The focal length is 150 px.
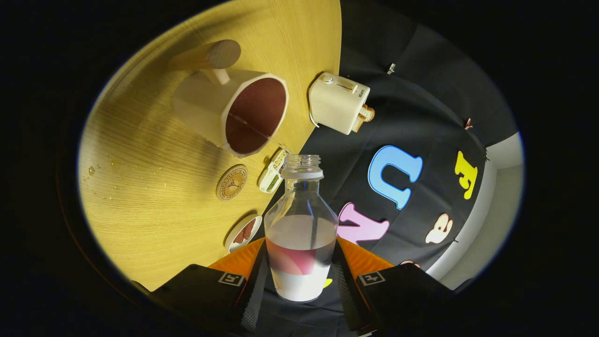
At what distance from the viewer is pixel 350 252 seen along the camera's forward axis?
104mm

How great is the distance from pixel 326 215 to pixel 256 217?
36.2 cm

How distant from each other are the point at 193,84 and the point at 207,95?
33mm

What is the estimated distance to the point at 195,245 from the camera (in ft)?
0.704

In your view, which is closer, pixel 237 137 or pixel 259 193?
pixel 237 137

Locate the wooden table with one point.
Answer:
(155, 210)

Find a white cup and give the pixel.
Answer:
(234, 112)

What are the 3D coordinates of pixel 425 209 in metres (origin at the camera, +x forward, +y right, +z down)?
(0.620, 0.660, 0.221)

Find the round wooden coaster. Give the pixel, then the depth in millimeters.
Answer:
(231,182), 260 millimeters

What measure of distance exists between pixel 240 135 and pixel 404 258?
0.998 m

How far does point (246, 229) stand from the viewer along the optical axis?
15.22 inches

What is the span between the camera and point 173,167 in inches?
5.34

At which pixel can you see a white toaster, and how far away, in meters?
[339,103], 0.359 meters

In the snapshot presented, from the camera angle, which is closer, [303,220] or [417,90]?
[303,220]

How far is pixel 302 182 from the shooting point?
10.1cm

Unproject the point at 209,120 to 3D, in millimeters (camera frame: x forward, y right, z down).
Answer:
(71, -54, -35)

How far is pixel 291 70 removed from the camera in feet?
0.820

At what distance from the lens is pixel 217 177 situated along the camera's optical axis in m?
0.228

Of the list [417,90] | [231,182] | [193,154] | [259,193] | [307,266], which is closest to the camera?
[307,266]

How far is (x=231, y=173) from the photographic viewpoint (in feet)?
0.829
